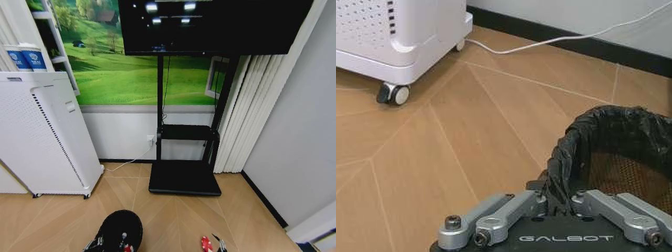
Q: How much more depth does the spot at (611, 52) have than the spot at (348, 95) in centimeters?
A: 23.5
Q: How far is the spot at (530, 88) from where the picture was taken in centimeters?
A: 86.8
Q: Estimate depth: the spot at (443, 126). I need it in centimeters.
A: 72.4
Q: Find the distance between the spot at (534, 167) and the camera. I need it in centimeters.
A: 65.9
Q: How far does the spot at (443, 98) lie from the point of view of this shot in centimeters?
A: 79.8
